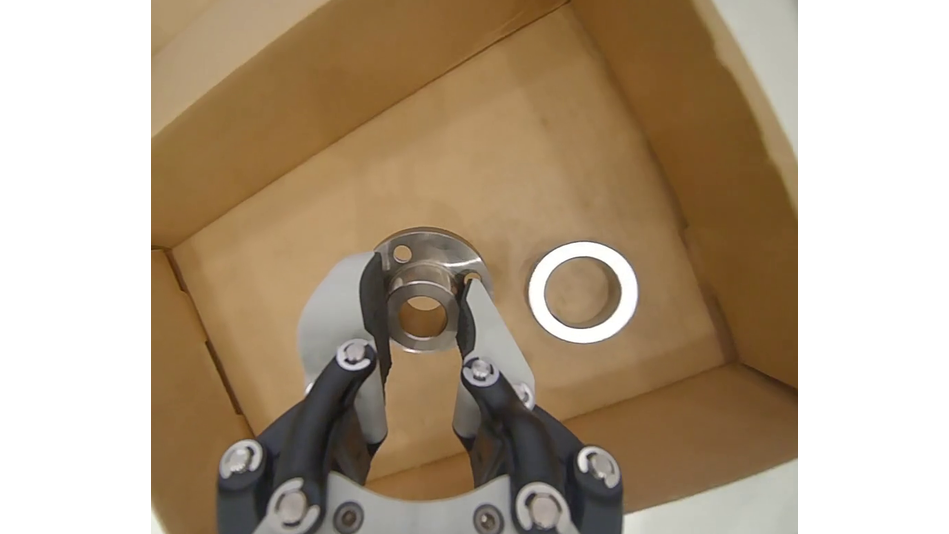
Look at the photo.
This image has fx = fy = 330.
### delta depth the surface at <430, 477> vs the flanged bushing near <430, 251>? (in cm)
5.3 centimetres

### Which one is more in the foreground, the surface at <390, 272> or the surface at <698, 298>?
The surface at <390, 272>

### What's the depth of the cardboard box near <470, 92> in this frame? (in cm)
18.3 centimetres

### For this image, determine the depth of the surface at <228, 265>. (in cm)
19.8 centimetres

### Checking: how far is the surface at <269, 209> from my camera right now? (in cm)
19.4 centimetres

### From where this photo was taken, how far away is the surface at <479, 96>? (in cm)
18.3 centimetres

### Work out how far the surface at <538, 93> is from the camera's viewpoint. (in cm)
18.0 centimetres

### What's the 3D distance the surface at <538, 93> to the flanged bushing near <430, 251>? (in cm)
11.0 centimetres

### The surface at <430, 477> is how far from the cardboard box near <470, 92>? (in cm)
21.7 centimetres

